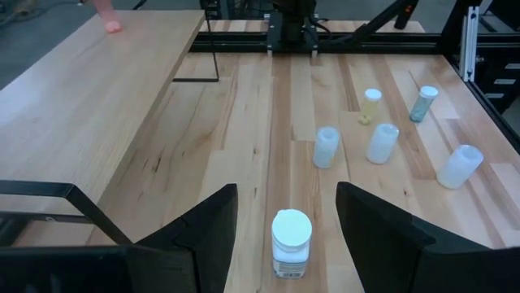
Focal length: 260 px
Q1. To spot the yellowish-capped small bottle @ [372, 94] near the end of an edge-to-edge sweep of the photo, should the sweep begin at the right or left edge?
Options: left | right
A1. left

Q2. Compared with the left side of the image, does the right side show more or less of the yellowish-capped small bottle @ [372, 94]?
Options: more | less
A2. more

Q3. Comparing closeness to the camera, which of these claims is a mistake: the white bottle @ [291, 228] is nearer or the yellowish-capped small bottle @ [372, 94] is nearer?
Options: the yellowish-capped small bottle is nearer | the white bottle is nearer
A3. the yellowish-capped small bottle is nearer

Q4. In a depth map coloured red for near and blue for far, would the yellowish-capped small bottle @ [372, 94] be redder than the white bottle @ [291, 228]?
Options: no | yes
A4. no

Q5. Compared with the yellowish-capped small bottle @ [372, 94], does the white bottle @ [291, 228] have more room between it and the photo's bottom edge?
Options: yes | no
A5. no

